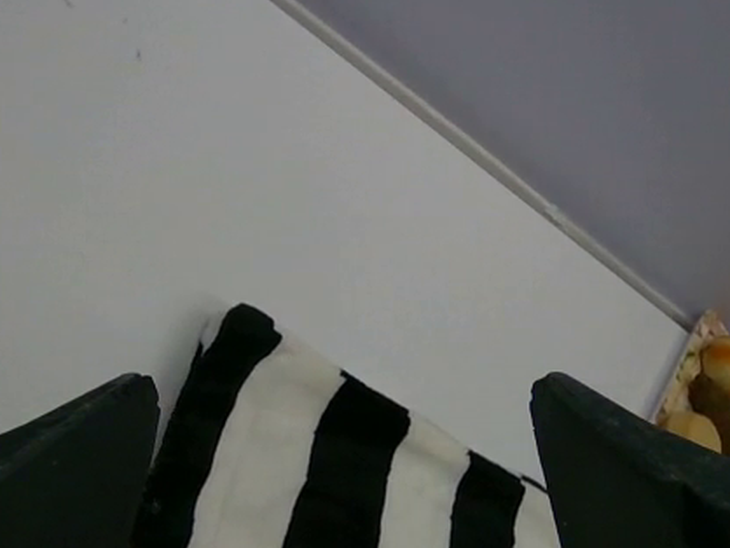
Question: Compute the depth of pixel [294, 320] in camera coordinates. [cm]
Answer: Maybe 43.2 cm.

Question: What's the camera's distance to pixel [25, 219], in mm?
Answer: Close to 352 mm.

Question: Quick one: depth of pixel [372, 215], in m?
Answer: The camera is 0.525 m from pixel [372, 215].

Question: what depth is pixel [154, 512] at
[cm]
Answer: Around 31.5 cm.

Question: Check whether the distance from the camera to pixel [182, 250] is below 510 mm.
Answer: yes

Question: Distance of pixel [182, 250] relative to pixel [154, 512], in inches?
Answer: Close to 6.0 in.

